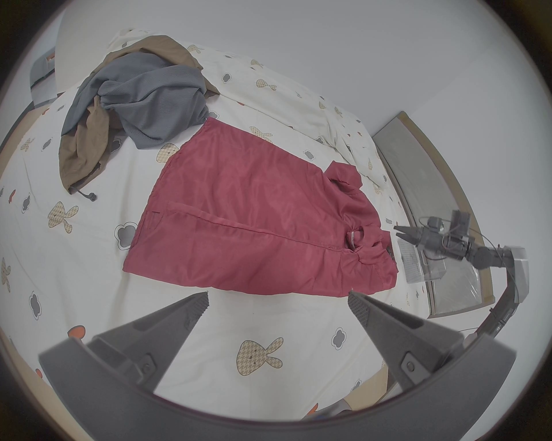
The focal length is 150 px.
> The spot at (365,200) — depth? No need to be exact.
15 inches
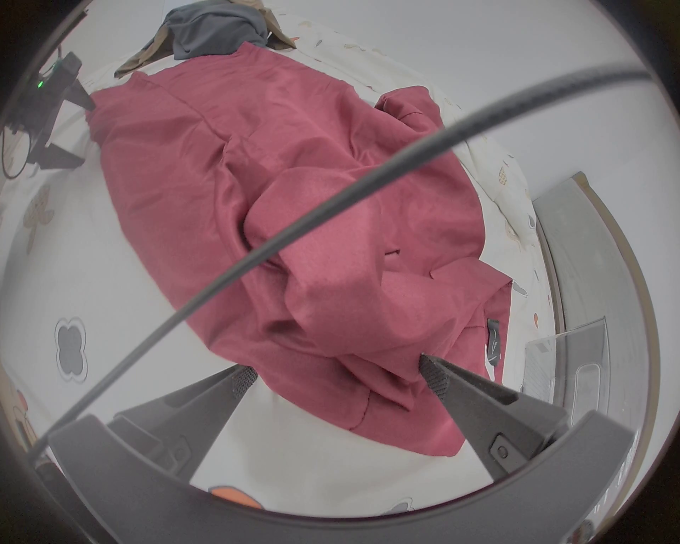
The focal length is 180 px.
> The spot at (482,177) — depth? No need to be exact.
13 inches
